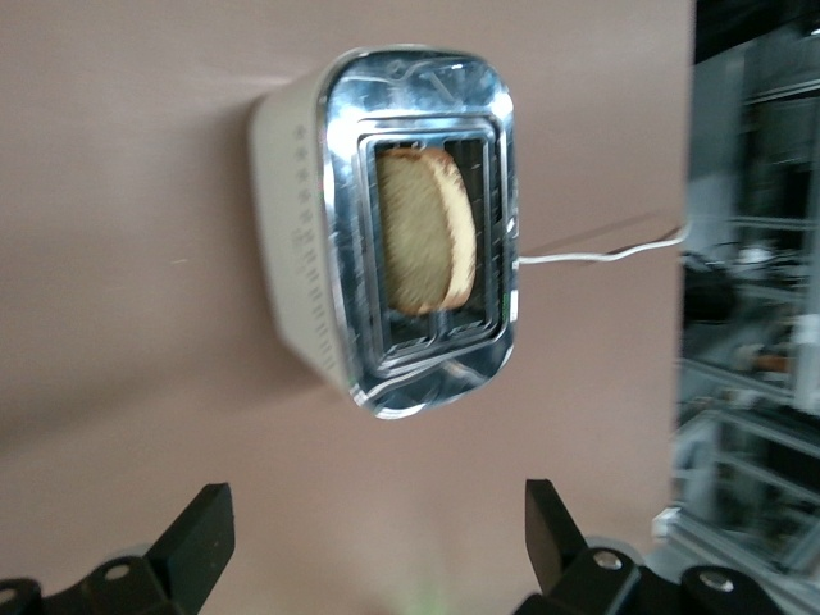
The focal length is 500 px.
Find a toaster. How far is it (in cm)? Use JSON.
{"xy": [291, 256], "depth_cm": 37.4}
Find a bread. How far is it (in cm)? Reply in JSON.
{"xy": [424, 229], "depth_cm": 30.5}
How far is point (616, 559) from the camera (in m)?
0.102
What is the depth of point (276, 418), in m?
0.498
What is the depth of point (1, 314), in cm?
36.4
